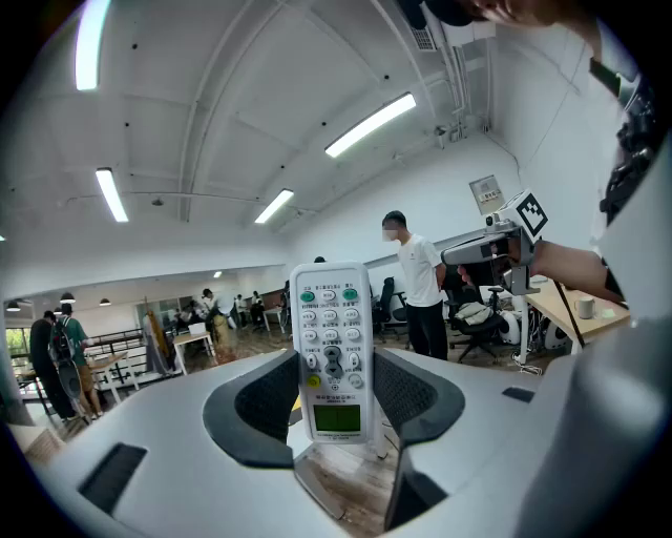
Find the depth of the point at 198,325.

9.5 ft

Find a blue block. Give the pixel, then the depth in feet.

Can't see any blue block

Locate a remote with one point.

329,347

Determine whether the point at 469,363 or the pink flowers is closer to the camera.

Not visible

